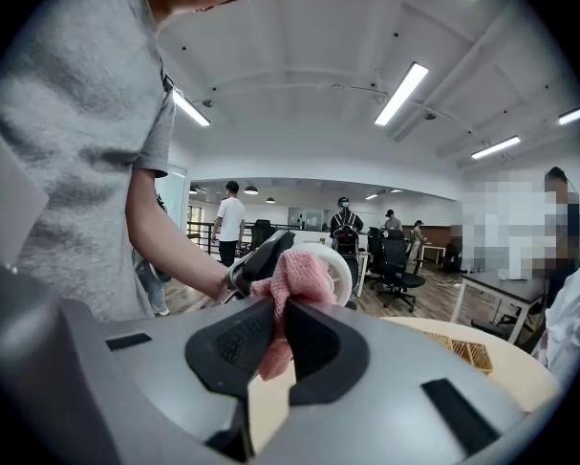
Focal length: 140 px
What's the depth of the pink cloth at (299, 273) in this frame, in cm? 10.6cm.
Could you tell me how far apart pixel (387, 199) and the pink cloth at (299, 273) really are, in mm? 5629mm.
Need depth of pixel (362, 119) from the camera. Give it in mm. 2568mm.
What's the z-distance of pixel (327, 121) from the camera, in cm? 286.7cm.
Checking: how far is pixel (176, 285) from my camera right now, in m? 1.990m.
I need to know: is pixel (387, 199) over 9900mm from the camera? No.
